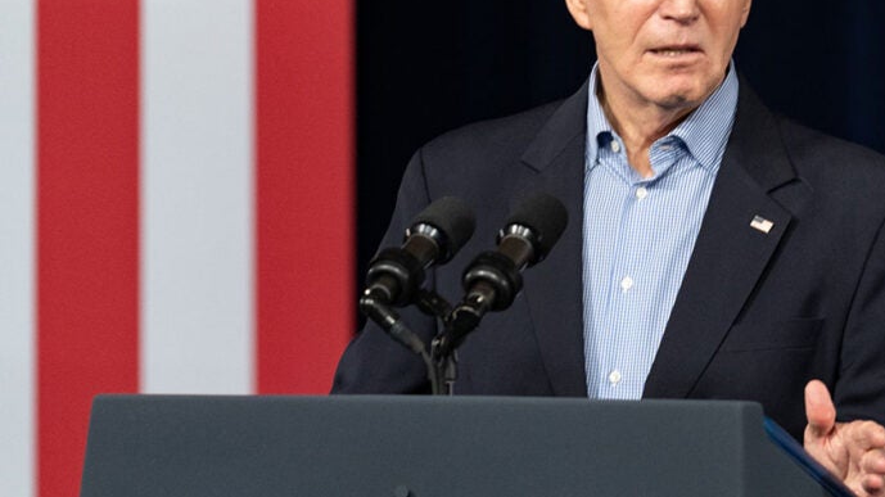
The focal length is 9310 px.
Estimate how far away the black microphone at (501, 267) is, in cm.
744.9
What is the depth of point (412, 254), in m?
7.46
